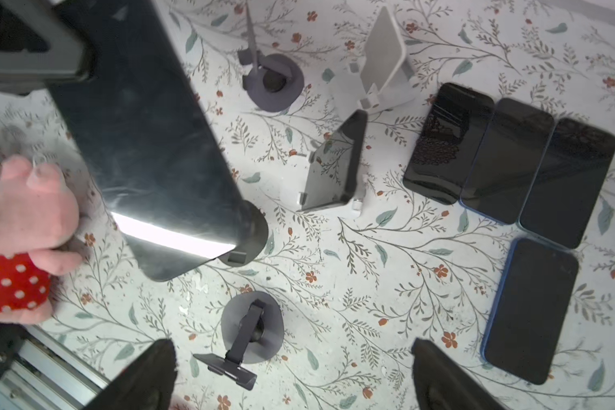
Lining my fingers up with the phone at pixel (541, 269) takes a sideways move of 29 cm right.
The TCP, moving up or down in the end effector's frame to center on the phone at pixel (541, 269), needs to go 13 cm down.
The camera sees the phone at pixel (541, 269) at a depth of 32 cm.
